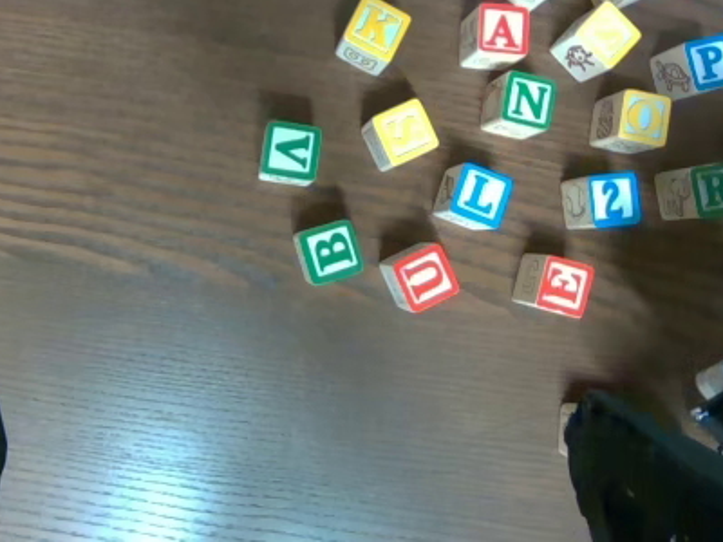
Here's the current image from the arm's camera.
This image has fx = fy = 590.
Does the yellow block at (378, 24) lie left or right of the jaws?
Right
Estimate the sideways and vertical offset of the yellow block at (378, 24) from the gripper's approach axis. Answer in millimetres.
Right: 55 mm, then up: 25 mm
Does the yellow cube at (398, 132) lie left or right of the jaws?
Right
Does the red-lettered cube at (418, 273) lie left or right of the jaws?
Right
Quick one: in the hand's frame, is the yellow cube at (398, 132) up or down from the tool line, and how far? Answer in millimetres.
Down: 29 mm
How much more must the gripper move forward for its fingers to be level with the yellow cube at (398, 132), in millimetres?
244 mm
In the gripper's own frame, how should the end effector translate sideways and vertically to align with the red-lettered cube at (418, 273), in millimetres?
Right: 76 mm, then down: 98 mm
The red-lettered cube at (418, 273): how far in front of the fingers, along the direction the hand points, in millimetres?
207 mm
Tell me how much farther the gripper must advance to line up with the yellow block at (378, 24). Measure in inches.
10.7 in
